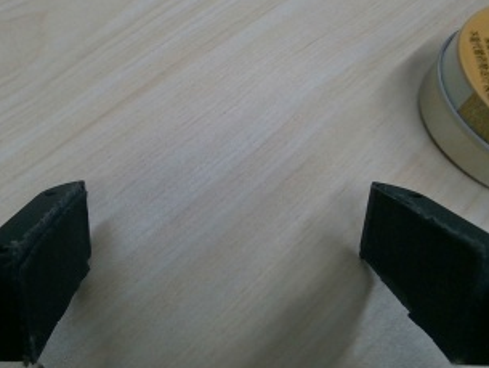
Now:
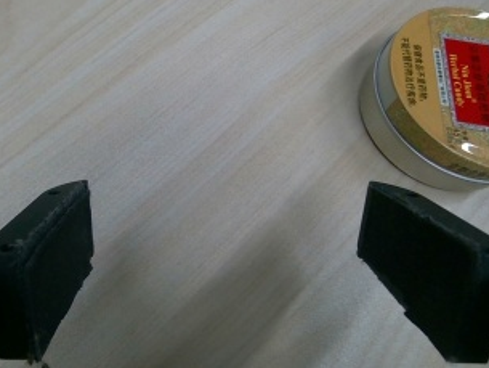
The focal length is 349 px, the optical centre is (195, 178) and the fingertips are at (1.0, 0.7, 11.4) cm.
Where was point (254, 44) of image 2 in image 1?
[295, 50]
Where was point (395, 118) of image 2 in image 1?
[471, 117]
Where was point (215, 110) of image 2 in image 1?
[256, 116]
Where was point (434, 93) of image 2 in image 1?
out of view
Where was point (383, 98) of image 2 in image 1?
[454, 97]
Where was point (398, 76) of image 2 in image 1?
[471, 70]
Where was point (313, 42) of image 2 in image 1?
[360, 48]
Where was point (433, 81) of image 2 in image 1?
out of view
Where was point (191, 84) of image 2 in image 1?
[229, 90]
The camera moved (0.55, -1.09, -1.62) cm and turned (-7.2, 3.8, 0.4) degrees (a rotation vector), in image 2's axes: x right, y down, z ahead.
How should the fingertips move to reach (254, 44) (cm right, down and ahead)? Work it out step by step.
Match in image 1: (295, 50)
Lens distortion: small
With the camera's turn undone = (295, 50) rotated by (7.2, -3.8, -0.4) degrees = (274, 0)
Shift in y = 0 - 44 = -44 px
Pixels from centre = 0 - 178 = -178 px
Depth = (focal length * move down - pixels from centre * move ahead) / shift = (349 * (-1.09) - (-178) * (-1.62)) / (-44) = (-380.41 - 288.36) / (-44) = -668.77 / (-44) = 15.2 cm
Right of the camera = (x - centre x) * depth / focal length = (254 - 195) * 15.2 / 349 = 2.6 cm
Down from the camera = (y - centre y) * depth / focal length = (44 - 178) * 15.2 / 349 = -5.8 cm
Offset = (right, down, depth) - fingertips = (2.6, -5.8, 15.2) - (1.0, 0.7, 11.4) = (1.6, -6.5, 3.8) cm
If I closed now, would that point be between the fingertips? no
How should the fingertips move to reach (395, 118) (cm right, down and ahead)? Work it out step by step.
Match in image 1: (471, 117)
Lens distortion: small
With the camera's turn undone = (471, 117) rotated by (7.2, -3.8, -0.4) degrees = (442, 73)
Shift in x = 442 - 395 = 47 px
Pixels from centre = 442 - 195 = 247 px
Depth = (focal length * move right - pixels from centre * move ahead) / shift = (349 * 0.55 - 247 * (-1.62)) / 47 = (191.95 - (-400.14)) / 47 = 592.09 / 47 = 12.6 cm
Right of the camera = (x - centre x) * depth / focal length = (395 - 195) * 12.6 / 349 = 7.2 cm
Down from the camera = (y - centre y) * depth / focal length = (118 - 178) * 12.6 / 349 = -2.2 cm
Offset = (right, down, depth) - fingertips = (7.2, -2.2, 12.6) - (1.0, 0.7, 11.4) = (6.2, -2.9, 1.2) cm
If I closed now, would that point be between the fingertips? no
